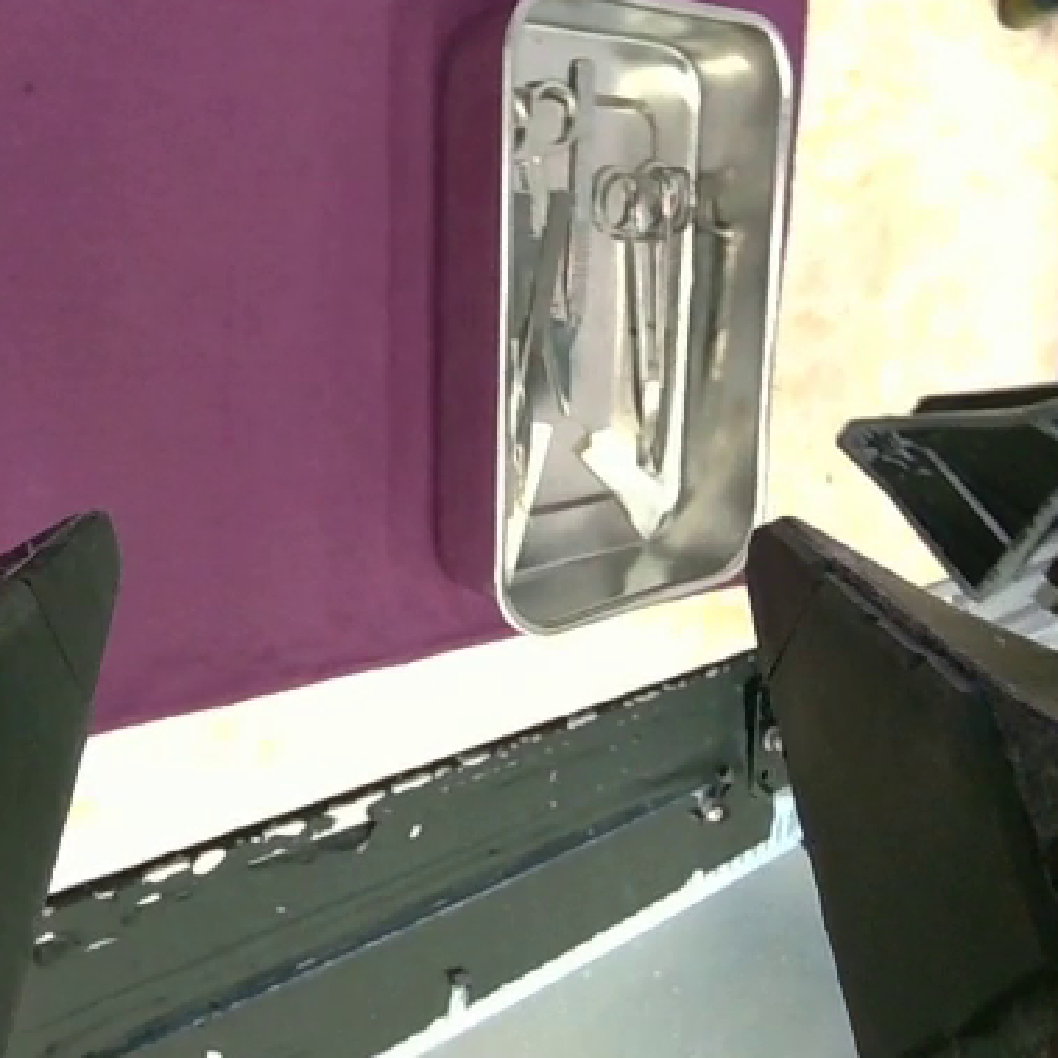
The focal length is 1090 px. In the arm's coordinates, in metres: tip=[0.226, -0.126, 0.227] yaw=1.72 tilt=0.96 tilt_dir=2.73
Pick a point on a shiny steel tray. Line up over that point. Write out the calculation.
Shiny steel tray: pixel (646, 104)
Spot straight below the gripper: (6, 412)
Error right in the picture ≈ 0.270 m
Error up in the picture ≈ 0.115 m
Picture right, in the arm's axes = (cos(yaw), sin(yaw)) = (cos(1.72), sin(1.72)) = (-0.149, 0.989)
Picture up, in the arm's axes = (-sin(yaw), cos(yaw)) = (-0.989, -0.149)
Move = error right * picture right + error up * picture up = 0.270 * (-0.149, 0.989) + 0.115 * (-0.989, -0.149) = (-0.154, 0.250) m
Target = tip + move = (0.226, -0.126) + (-0.154, 0.250) = (0.072, 0.124) m
Length of the move = sqrt((-0.154)^2 + 0.250^2) = 0.294 m
Lined up before the move (within 0.02 m)? 0.294 >= 0.02, so no
